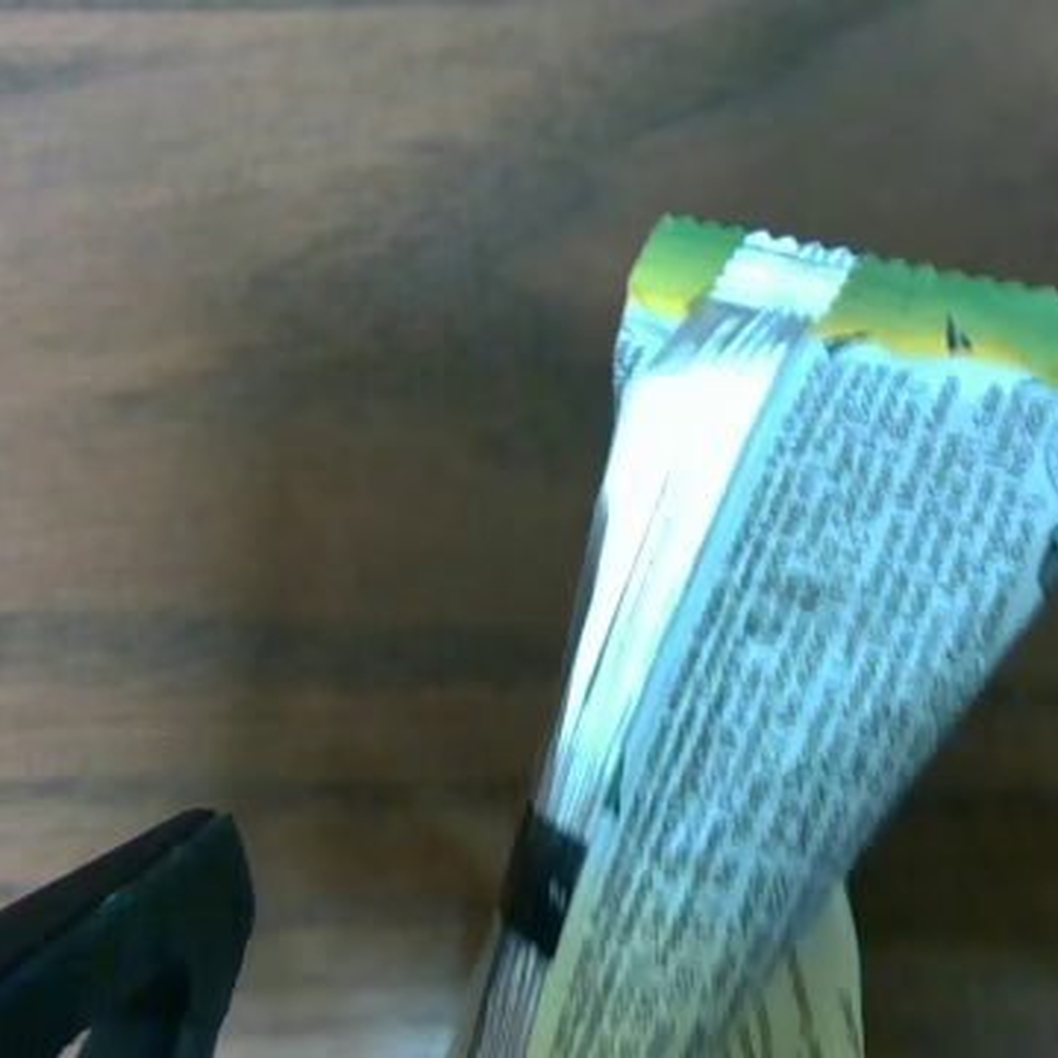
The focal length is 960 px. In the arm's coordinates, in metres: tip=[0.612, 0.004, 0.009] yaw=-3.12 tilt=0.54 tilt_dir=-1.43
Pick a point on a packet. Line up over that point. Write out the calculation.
Packet: at (894, 421)
Spot straight below the gripper: (653, 868)
Gap right in the picture: about 0.021 m
Gap up in the picture: about 0.042 m
Picture right, in the arm's axes = (cos(yaw), sin(yaw)) = (cos(-3.12), sin(-3.12)) = (-1.000, -0.022)
Picture up, in the arm's axes = (-sin(yaw), cos(yaw)) = (0.022, -1.000)
Move = gap right * picture right + gap up * picture up = 0.021 * (-1.000, -0.022) + 0.042 * (0.022, -1.000) = (-0.020, -0.042) m
Goal = tip + move = (0.612, 0.004) + (-0.020, -0.042) = (0.592, -0.038) m
Length of the move = sqrt((-0.020)^2 + (-0.042)^2) = 0.047 m
Already lined up (within 0.02 m)? 0.047 >= 0.02, so no
